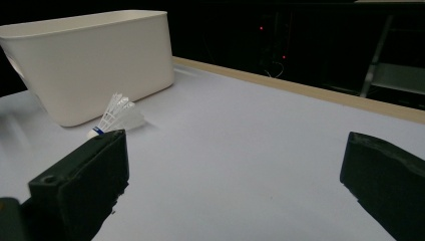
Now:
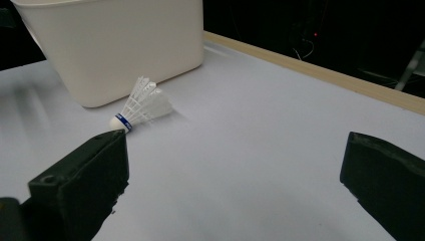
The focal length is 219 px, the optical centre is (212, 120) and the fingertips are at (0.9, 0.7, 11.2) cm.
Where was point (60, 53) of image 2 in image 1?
[41, 78]
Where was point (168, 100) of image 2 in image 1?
[141, 112]
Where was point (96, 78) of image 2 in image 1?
[74, 98]
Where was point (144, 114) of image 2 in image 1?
[119, 126]
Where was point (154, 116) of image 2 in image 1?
[129, 128]
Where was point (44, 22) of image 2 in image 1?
[26, 51]
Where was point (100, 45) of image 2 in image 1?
[77, 69]
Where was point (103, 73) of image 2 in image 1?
[80, 94]
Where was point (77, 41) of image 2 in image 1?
[56, 66]
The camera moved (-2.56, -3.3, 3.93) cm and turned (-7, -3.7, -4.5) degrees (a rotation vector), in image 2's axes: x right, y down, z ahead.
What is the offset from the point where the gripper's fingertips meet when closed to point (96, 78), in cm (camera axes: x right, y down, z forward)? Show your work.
Match in image 1: (74, 98)
Lens distortion: small
Corrected for the turn = (74, 98) rotated by (7, 3.7, 4.5) degrees = (93, 62)
Parallax in y = 62 − 78 = -16 px
Pixels from centre = 62 − 120 = -58 px
Depth = (focal length × move down − pixels from centre × move ahead) / parallax = (219 × (-3.3) − (-58) × 3.93) / (-16) = (-722.7 − (-227.94)) / (-16) = -494.76 / (-16) = 30.9 cm
Right of the camera = (x − centre x) × depth / focal length = (96 − 212) × 30.9 / 219 = -16.4 cm
Down from the camera = (y − centre y) × depth / focal length = (78 − 120) × 30.9 / 219 = -5.9 cm
Offset = (right, down, depth) − fingertips = (-16.4, -5.9, 30.9) − (0.9, 0.7, 11.2) = (-17.3, -6.6, 19.7) cm
Would closing now pinch that exact spot? no
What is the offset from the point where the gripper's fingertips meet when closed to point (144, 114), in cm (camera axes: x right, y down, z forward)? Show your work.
Match in image 1: (119, 126)
Lens distortion: small
Corrected for the turn = (119, 126) rotated by (7, 3.7, 4.5) degrees = (136, 93)
Parallax in y = 93 − 114 = -21 px
Pixels from centre = 93 − 120 = -27 px
Depth = (focal length × move down − pixels from centre × move ahead) / parallax = (219 × (-3.3) − (-27) × 3.93) / (-21) = (-722.7 − (-106.11)) / (-21) = -616.59 / (-21) = 29.4 cm
Right of the camera = (x − centre x) × depth / focal length = (144 − 212) × 29.4 / 219 = -9.1 cm
Down from the camera = (y − centre y) × depth / focal length = (114 − 120) × 29.4 / 219 = -0.8 cm
Offset = (right, down, depth) − fingertips = (-9.1, -0.8, 29.4) − (0.9, 0.7, 11.2) = (-10.0, -1.5, 18.2) cm
Would closing now pinch that exact spot? no
